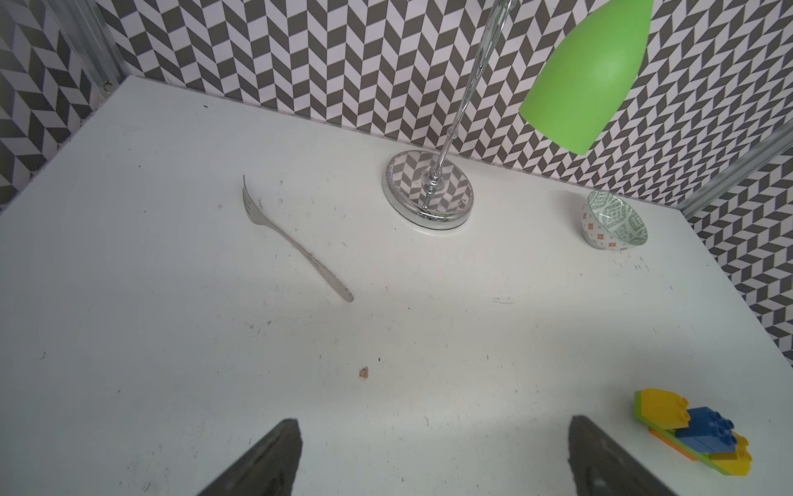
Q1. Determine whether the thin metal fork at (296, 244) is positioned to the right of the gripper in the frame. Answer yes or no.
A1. No.

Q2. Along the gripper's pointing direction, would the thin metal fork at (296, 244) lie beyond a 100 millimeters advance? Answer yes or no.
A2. Yes.

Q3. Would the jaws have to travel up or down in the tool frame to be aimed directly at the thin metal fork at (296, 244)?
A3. Down.

